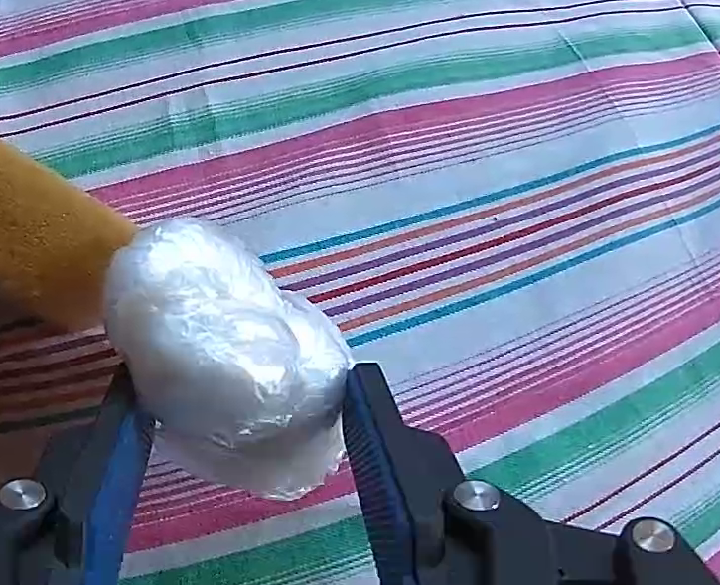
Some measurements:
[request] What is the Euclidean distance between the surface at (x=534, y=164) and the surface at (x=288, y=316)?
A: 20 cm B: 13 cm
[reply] B
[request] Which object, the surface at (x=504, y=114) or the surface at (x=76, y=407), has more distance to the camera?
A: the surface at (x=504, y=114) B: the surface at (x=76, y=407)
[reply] A
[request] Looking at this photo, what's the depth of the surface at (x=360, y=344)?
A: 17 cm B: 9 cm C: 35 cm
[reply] A
